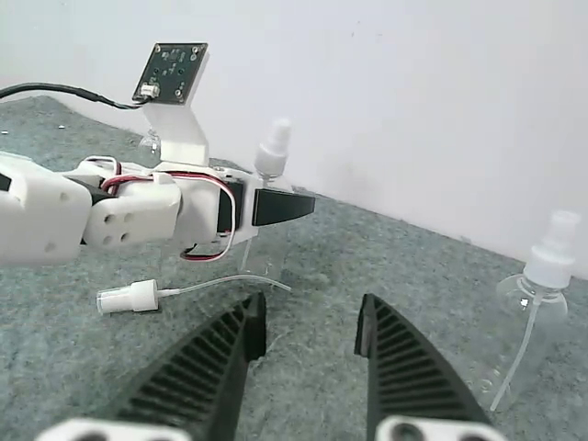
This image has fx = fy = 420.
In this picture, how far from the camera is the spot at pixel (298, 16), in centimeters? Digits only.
38.9
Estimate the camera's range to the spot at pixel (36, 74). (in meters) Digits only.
0.592
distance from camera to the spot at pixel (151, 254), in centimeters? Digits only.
34.4
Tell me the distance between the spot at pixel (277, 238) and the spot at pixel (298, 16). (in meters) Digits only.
0.208
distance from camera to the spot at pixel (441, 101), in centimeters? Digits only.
36.3
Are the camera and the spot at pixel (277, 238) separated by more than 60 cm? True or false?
false
